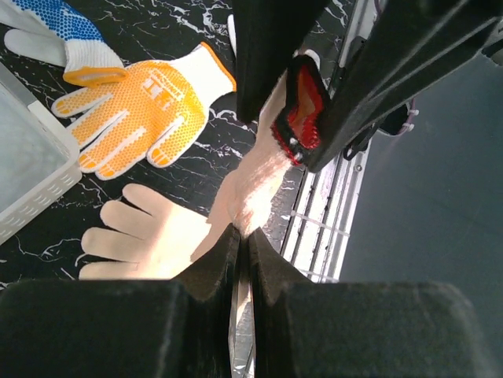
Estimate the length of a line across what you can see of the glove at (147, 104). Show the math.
True size ≈ 13.2 cm
Edge pixels: (129, 66), (174, 161)
Apparent size = √((174 − 129)² + (161 − 66)²) = 105 px
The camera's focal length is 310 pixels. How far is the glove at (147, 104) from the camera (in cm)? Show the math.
Depth = focal length × true size ÷ apparent size = 310 × 13.2 ÷ 105 = 39.0 cm
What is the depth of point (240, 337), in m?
0.37
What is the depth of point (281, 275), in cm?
8.4
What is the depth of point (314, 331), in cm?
3.1
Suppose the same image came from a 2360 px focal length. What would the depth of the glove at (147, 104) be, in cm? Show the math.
Depth = focal length × true size ÷ apparent size = 2360 × 13.2 ÷ 105 = 296.7 cm
